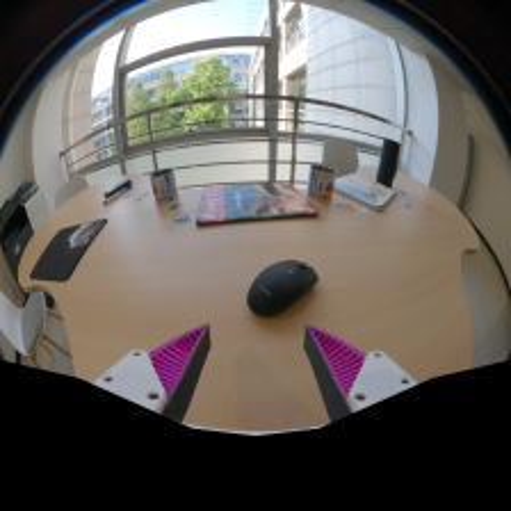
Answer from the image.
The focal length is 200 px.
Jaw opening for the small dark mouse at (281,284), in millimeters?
57 mm
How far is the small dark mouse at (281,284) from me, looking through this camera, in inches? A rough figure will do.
10 in
